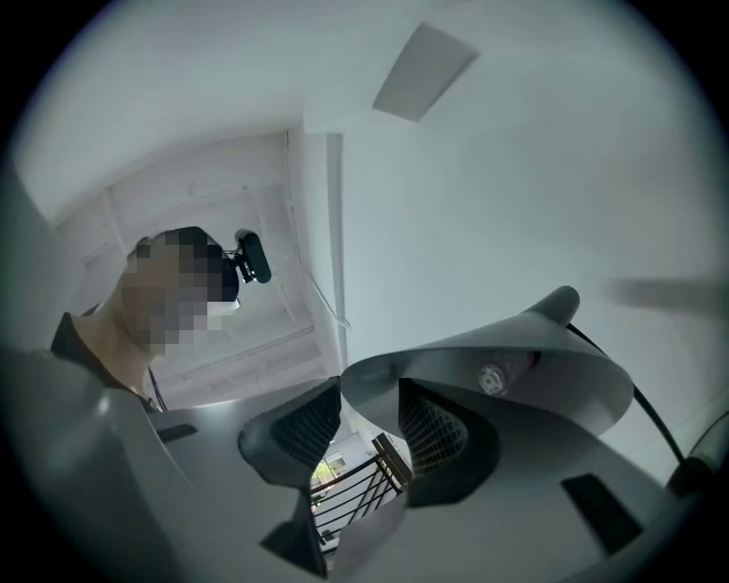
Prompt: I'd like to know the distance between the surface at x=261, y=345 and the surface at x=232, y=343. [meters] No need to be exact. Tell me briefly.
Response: Close to 0.5 m.

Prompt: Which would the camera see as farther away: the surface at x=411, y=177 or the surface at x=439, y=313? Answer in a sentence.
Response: It would be the surface at x=439, y=313.

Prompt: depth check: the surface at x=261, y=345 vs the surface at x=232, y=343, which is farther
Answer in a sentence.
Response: The surface at x=261, y=345 is the farther one.

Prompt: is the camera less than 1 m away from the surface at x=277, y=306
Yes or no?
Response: No

